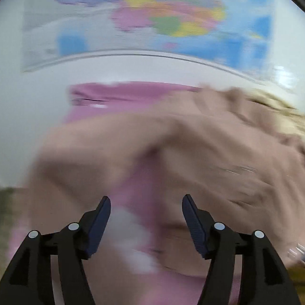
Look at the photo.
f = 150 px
Input: From the camera's point of view, which is nearer: the beige jacket at [193, 150] or point [90, 51]?
Output: The beige jacket at [193, 150].
Input: Which is closer to the camera if you compare point [96, 91] and point [156, 156]?
Output: Point [156, 156].
Input: Find the depth of point [112, 61].
Output: 39.5 centimeters.
Input: The beige jacket at [193, 150] to point [96, 91], how far?
Output: 38.5 centimeters.
